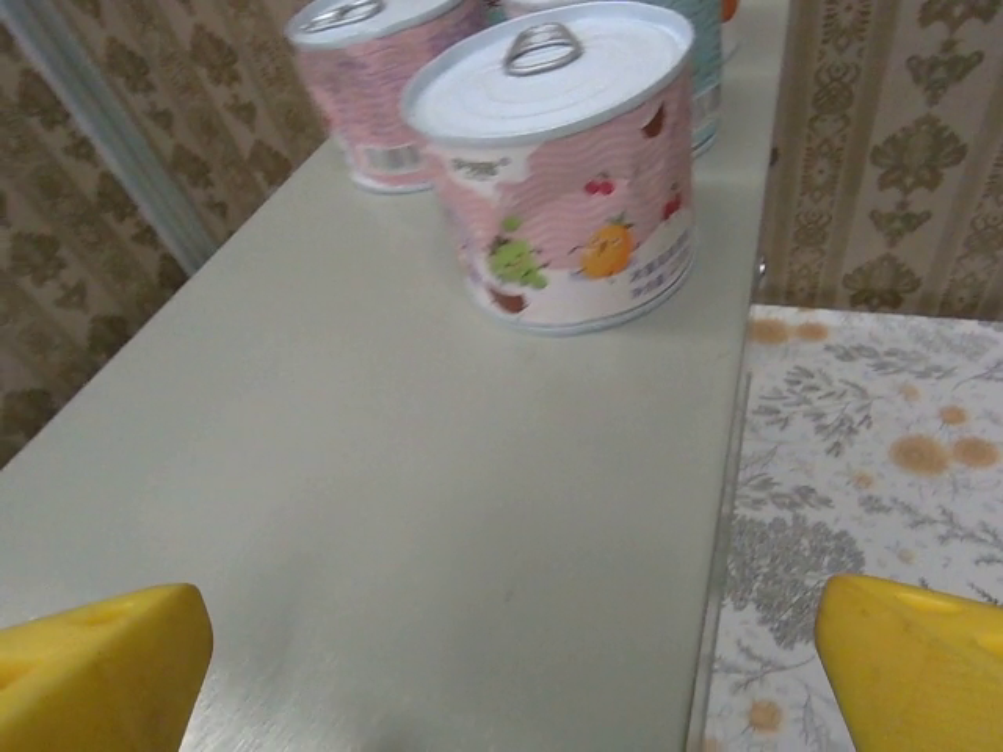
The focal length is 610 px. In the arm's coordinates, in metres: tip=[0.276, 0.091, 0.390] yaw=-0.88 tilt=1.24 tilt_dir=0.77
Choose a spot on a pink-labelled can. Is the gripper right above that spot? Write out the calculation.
Pink-labelled can: at (552, 116)
Spot straight below the gripper: (546, 676)
Error right in the picture ≈ 0.017 m
Error up in the picture ≈ 0.096 m
Picture right, in the arm's axes = (cos(yaw), sin(yaw)) = (cos(-0.88), sin(-0.88)) = (0.637, -0.771)
Picture up, in the arm's axes = (-sin(yaw), cos(yaw)) = (0.771, 0.637)
Move = error right × picture right + error up × picture up = 0.017 × (0.637, -0.771) + 0.096 × (0.771, 0.637) = (0.085, 0.048) m
New position = tip + move = (0.276, 0.091) + (0.085, 0.048) = (0.361, 0.139) m
Distance to move = √(0.085² + 0.048²) = 0.098 m
Lined up (within 0.02 m)? 0.098 ≥ 0.02, so no
